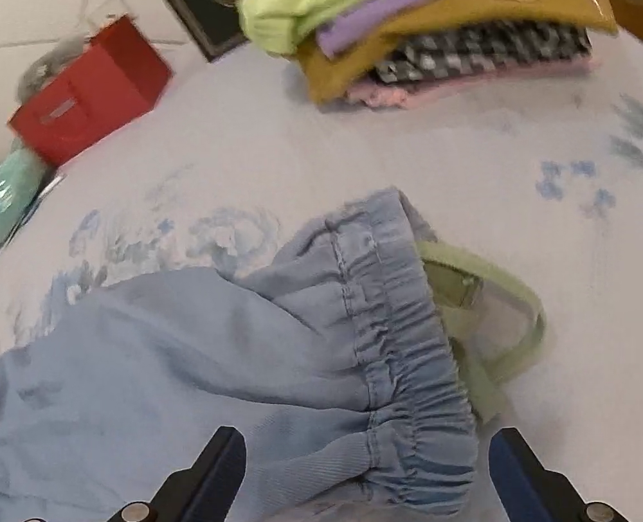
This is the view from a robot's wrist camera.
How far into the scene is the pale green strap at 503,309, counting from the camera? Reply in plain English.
21.0 cm from the camera.
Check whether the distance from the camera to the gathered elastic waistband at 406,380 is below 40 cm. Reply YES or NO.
YES
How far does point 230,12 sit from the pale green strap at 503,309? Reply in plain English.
That's roughly 54.4 cm.
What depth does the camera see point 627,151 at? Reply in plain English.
Its depth is about 22.9 cm.
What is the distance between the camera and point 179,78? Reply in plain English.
The depth is 56.9 cm.
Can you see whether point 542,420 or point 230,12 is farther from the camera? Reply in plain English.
Point 230,12, it's more distant.
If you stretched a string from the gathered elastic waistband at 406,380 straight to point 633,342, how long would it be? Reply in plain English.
Looks like 13.6 cm.
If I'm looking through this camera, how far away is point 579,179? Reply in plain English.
The camera is 23.2 cm from point 579,179.
